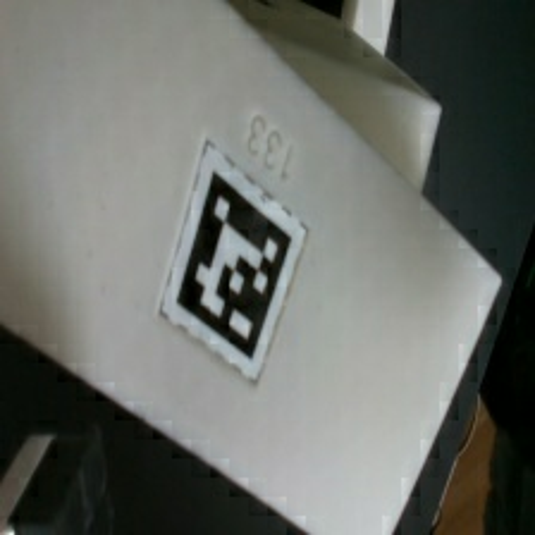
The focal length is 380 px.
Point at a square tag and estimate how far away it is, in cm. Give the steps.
Pixel: (237, 249)
Edges: (180, 245), (290, 280)
Span in the image = sqrt((290 - 180)^2 + (280 - 245)^2) = 115 px
Actual span ≈ 2.6 cm
Depth = focal length * actual span / span in the image = 380 * 2.6 / 115 = 8.6 cm
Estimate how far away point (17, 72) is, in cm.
7.5
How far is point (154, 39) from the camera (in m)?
0.076
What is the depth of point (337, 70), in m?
0.111
